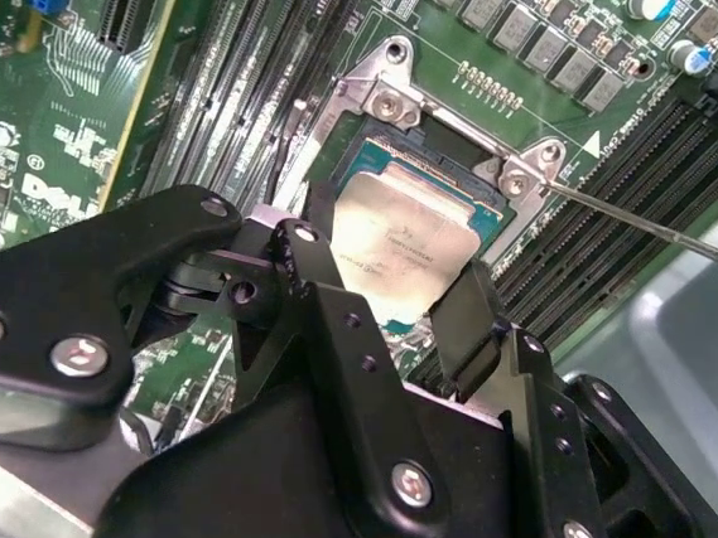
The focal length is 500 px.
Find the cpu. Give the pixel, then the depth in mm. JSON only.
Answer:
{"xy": [410, 241], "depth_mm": 143}

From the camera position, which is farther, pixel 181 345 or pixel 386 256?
pixel 181 345

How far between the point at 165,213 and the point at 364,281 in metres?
0.07

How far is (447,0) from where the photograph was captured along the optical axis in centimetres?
12.7

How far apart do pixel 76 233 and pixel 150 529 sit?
0.05 metres

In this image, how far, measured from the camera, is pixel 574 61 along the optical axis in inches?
5.26

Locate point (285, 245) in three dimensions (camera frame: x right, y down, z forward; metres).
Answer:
(-0.016, -0.005, 0.107)

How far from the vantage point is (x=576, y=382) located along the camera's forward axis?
11.6cm

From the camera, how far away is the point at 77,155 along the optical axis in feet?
0.53

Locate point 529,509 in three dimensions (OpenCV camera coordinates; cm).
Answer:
(2.5, 3.5, 7.1)

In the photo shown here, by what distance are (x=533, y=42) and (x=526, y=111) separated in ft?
0.07

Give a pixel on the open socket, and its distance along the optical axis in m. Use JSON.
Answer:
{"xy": [380, 95], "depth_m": 0.140}

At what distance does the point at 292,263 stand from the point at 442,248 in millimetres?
57

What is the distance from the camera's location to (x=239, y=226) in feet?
0.35

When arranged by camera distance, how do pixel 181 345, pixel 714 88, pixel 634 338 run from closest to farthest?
pixel 714 88 < pixel 634 338 < pixel 181 345

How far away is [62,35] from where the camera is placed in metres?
0.14

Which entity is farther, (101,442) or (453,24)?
(453,24)

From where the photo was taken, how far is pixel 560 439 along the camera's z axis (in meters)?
0.09

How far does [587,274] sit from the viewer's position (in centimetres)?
17.6

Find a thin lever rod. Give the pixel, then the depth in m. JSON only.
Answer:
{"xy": [654, 227], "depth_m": 0.114}
